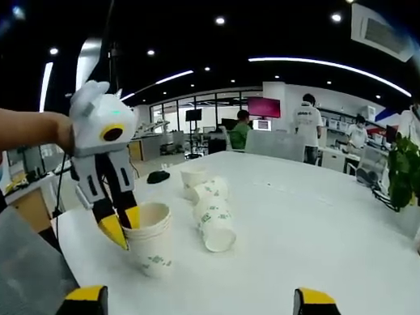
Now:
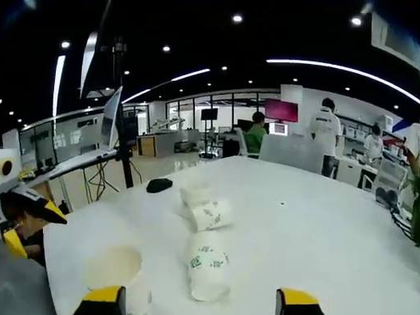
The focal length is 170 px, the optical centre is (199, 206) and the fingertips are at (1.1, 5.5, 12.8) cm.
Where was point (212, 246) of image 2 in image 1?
[217, 205]
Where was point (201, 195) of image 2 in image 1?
[201, 176]
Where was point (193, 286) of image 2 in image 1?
[206, 237]
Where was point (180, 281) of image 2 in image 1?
[192, 242]
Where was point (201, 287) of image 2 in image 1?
[213, 236]
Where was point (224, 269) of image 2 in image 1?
[229, 220]
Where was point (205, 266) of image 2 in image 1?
[214, 218]
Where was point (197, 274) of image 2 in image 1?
[208, 226]
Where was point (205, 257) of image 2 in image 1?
[213, 213]
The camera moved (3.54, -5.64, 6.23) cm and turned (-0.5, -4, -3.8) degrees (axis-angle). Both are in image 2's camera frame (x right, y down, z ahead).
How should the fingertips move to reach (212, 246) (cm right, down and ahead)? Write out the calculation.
Same point in image 1: (217, 205)
Lens distortion: small
Without the rotation = (217, 205) rotated by (0.5, 4, 3.8) degrees = (229, 205)
Disparity in y = 205 - 246 = -41 px
Pixels from centre = 205 - 206 = -1 px
Depth = (focal length * move down - pixels from centre * move ahead) / disparity = (170 * (-5.64) - (-1) * 6.23) / (-41) = (-958.8 - (-6.23)) / (-41) = -952.57 / (-41) = 23.2 cm
Right of the camera = (x - centre x) * depth / focal length = (212 - 199) * 23.2 / 170 = 1.8 cm
Down from the camera = (y - centre y) * depth / focal length = (246 - 206) * 23.2 / 170 = 5.5 cm
Offset = (right, down, depth) - fingertips = (1.8, 5.5, 23.2) - (1.1, 5.5, 12.8) = (0.7, 0.0, 10.4) cm
Between the fingers? no
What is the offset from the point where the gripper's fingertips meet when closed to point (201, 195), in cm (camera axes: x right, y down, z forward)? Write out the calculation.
Same point in image 1: (201, 176)
Lens distortion: small
Without the rotation = (201, 176) rotated by (0.5, 4, 3.8) degrees = (215, 175)
Disparity in y = 175 - 195 = -20 px
Pixels from centre = 175 - 206 = -31 px
Depth = (focal length * move down - pixels from centre * move ahead) / disparity = (170 * (-5.64) - (-31) * 6.23) / (-20) = (-958.8 - (-193.13)) / (-20) = -765.67 / (-20) = 38.3 cm
Right of the camera = (x - centre x) * depth / focal length = (201 - 199) * 38.3 / 170 = 0.5 cm
Down from the camera = (y - centre y) * depth / focal length = (195 - 206) * 38.3 / 170 = -2.5 cm
Offset = (right, down, depth) - fingertips = (0.5, -2.5, 38.3) - (1.1, 5.5, 12.8) = (-0.6, -8.0, 25.5) cm
Between the fingers? no
